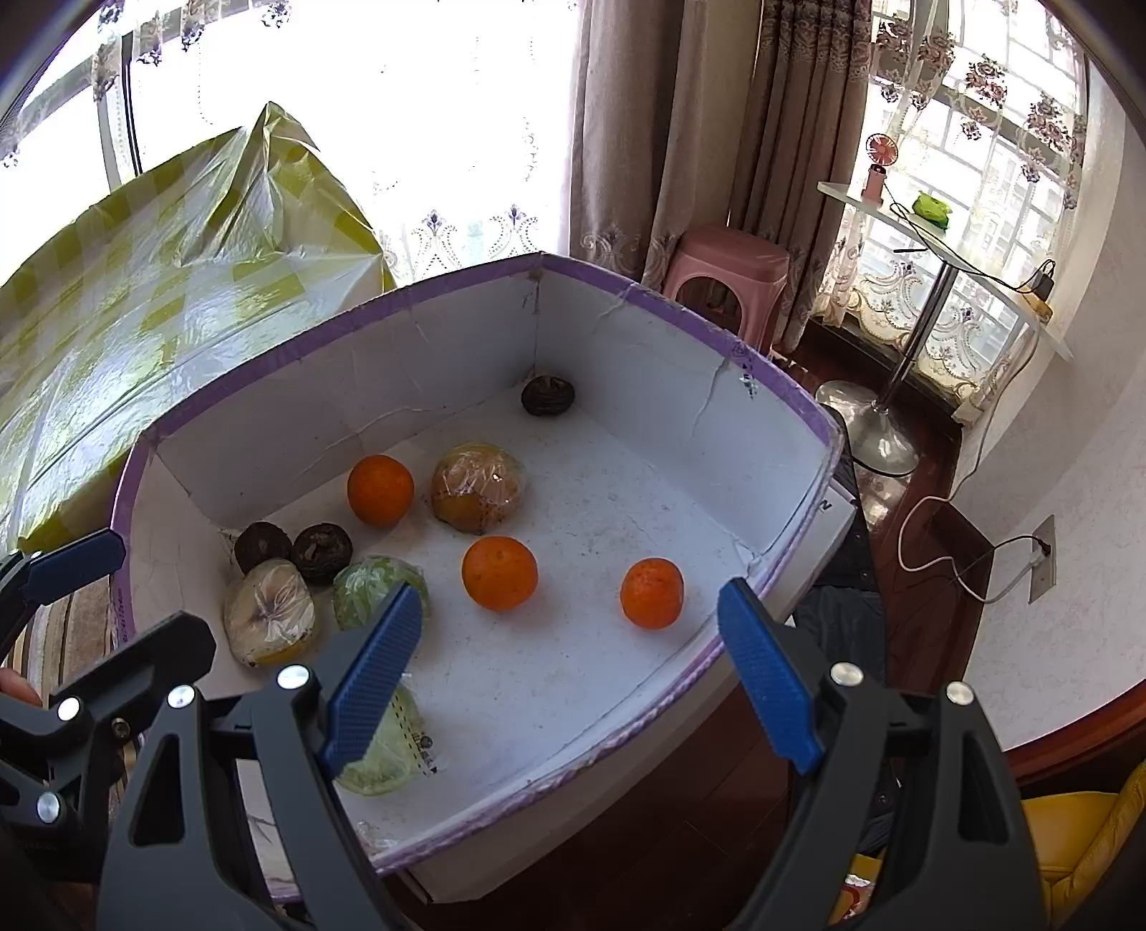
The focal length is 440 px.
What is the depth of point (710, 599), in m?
0.25
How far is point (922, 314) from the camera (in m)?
0.88
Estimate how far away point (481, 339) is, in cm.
30.7
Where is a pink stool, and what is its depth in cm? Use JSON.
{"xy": [745, 263], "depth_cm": 91.4}
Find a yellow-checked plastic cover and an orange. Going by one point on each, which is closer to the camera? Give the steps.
Yellow-checked plastic cover: at (241, 243), depth: about 31.3 cm
Orange: at (499, 567), depth: about 21.9 cm
Depths: 21.9 < 31.3
Closer to the camera: orange
